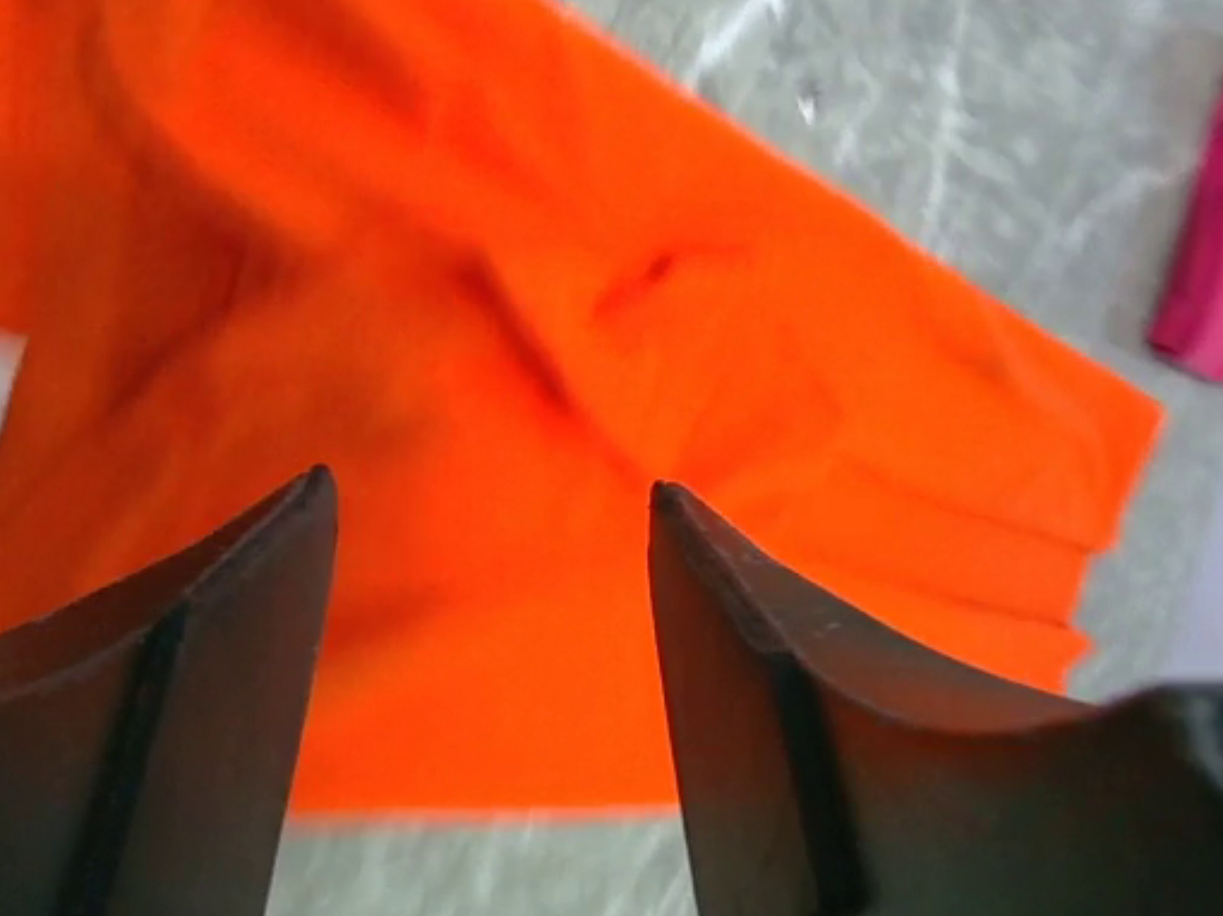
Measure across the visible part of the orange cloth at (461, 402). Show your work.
True size ≈ 22.0 cm
Edges: (365, 810), (555, 7)
Size in pixels = √((555 - 365)² + (810 - 7)²) = 825 px
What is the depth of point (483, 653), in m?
0.270
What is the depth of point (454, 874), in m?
0.294
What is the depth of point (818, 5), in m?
0.310
